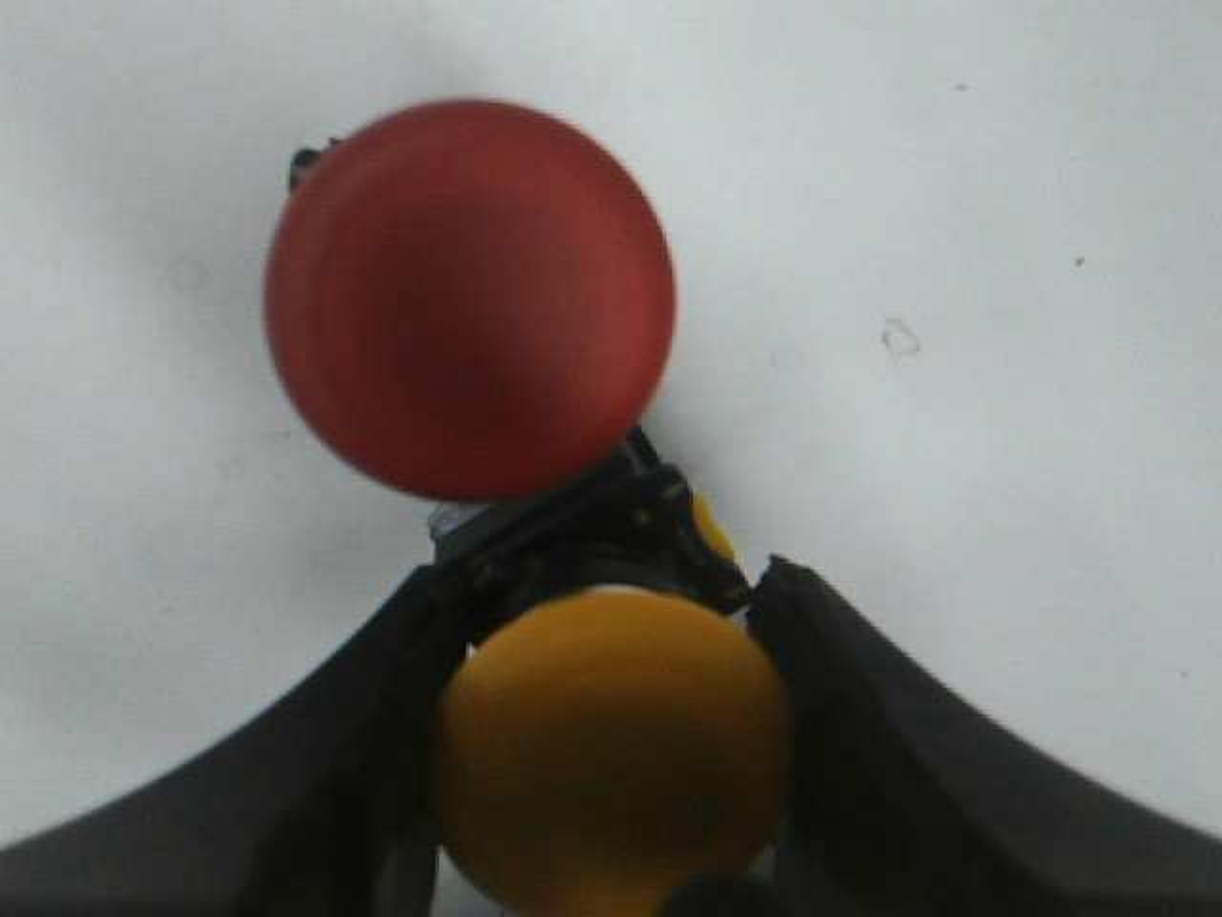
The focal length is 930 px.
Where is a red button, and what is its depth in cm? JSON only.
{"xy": [472, 277], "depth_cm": 8.3}
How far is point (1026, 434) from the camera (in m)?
0.195
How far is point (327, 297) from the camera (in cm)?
8.1
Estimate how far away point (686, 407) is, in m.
0.175
